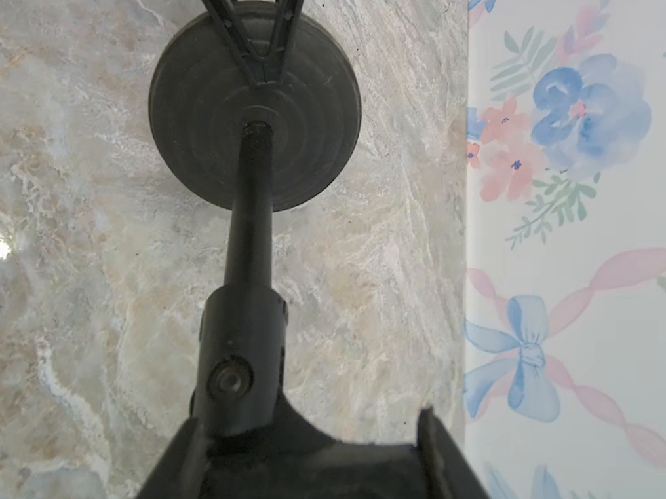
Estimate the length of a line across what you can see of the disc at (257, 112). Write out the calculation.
Physical size ≈ 10.8 cm
Opposite edges: (148, 110), (360, 114)
Size in the image = √((360 - 148)² + (114 - 110)²) = 212 px
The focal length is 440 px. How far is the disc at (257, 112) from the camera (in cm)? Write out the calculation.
Depth = focal length × physical size / size in the image = 440 × 10.8 / 212 = 22.4 cm
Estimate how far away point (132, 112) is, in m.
0.299
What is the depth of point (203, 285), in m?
0.328
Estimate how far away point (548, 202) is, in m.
0.594
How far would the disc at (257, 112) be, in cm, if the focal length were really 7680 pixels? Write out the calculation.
Depth = focal length × physical size / size in the image = 7680 × 10.8 / 212 = 391.2 cm
